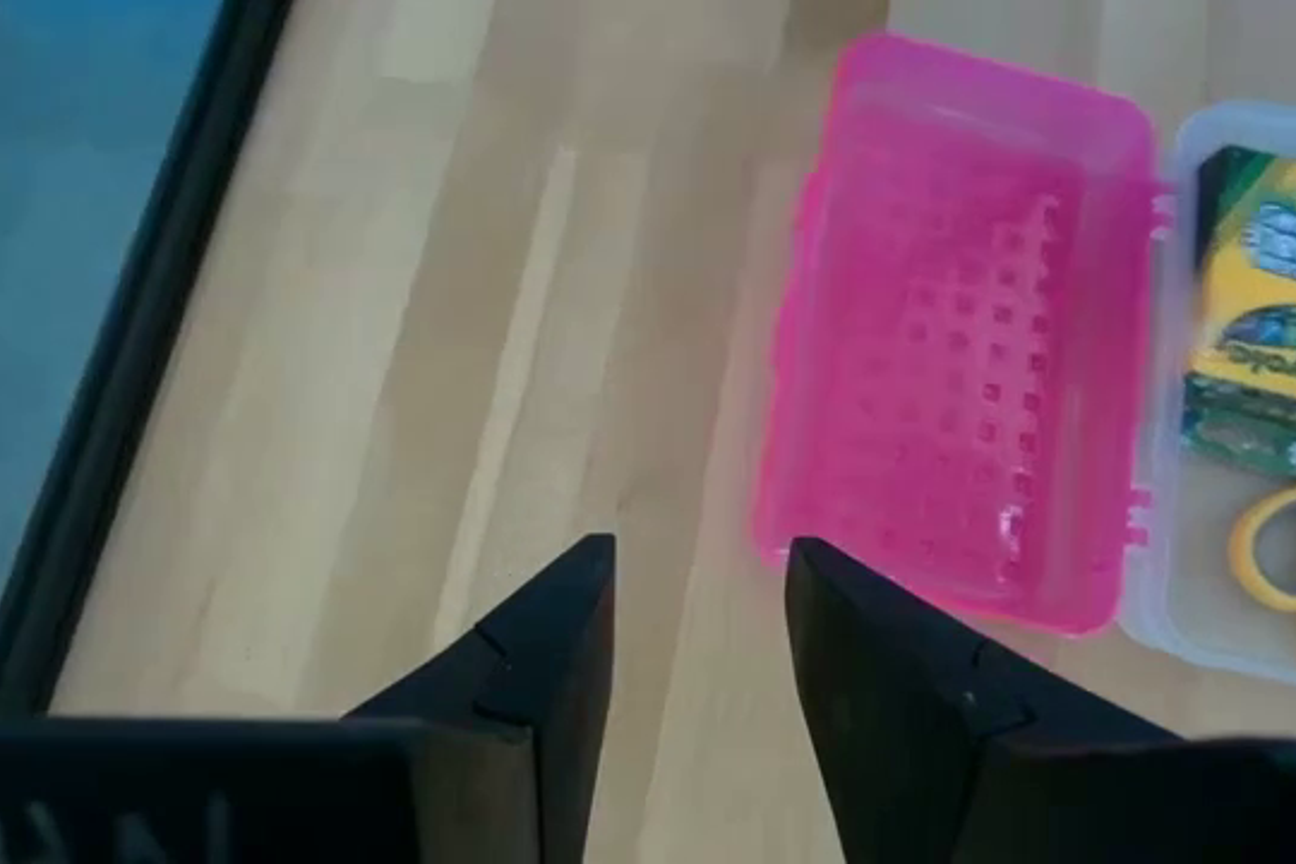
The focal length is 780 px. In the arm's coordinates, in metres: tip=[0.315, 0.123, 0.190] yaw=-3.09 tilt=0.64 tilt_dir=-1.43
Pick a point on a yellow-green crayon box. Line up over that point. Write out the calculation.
Yellow-green crayon box: pixel (1294, 289)
Where the gripper would land: (695, 639)
Offset right in the image ≈ 0.225 m
Offset up in the image ≈ 0.123 m
Image right, in the arm's axes = (cos(yaw), sin(yaw)) = (cos(-3.09), sin(-3.09)) = (-0.999, -0.052)
Image up, in the arm's axes = (-sin(yaw), cos(yaw)) = (0.052, -0.999)
Move = offset right * image right + offset up * image up = 0.225 * (-0.999, -0.052) + 0.123 * (0.052, -0.999) = (-0.218, -0.135) m
New position = tip + move = (0.315, 0.123) + (-0.218, -0.135) = (0.097, -0.012) m
Distance to move = sqrt((-0.218)^2 + (-0.135)^2) = 0.256 m
Lined up already (within 0.02 m)? 0.256 >= 0.02, so no
